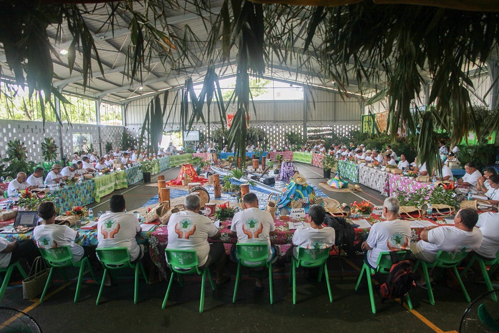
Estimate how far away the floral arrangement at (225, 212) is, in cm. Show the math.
Edges: (215, 211), (235, 211)
Physical span ≈ 26.8 cm
Span in pixels = 235 − 215 = 20 px
Focal length ≈ 310 px
Distance from the camera = focal length × physical span ÷ span in pixels = 310 × 26.8 ÷ 20 = 415.4 cm
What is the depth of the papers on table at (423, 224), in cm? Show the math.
Edges: (409, 223), (435, 224)
Physical span ≈ 33.3 cm
Span in pixels = √((435 − 409)² + (224 − 223)²) = 26 px
Distance from the camera = focal length × physical span ÷ span in pixels = 310 × 33.3 ÷ 26 = 397.0 cm
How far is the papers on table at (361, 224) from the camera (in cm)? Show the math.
Edges: (351, 220), (371, 225)
Physical span ≈ 26.7 cm
Span in pixels = √((371 − 351)² + (225 − 220)²) = 21 px
Distance from the camera = focal length × physical span ÷ span in pixels = 310 × 26.7 ÷ 21 = 394.1 cm
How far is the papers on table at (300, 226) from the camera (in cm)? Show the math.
Edges: (288, 225), (310, 225)
Physical span ≈ 27.5 cm
Span in pixels = 310 − 288 = 22 px
Distance from the camera = focal length × physical span ÷ span in pixels = 310 × 27.5 ÷ 22 = 387.5 cm
